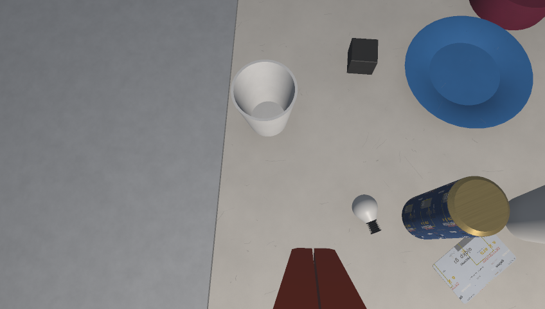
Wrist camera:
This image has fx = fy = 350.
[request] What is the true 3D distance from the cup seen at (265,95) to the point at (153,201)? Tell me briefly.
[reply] Looks like 107.6cm.
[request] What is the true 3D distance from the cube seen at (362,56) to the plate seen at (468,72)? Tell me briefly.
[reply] Looks like 15.2cm.
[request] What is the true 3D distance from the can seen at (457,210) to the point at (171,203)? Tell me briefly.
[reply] Looks like 123.3cm.
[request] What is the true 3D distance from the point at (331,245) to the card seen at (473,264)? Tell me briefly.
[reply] Looks like 16.9cm.
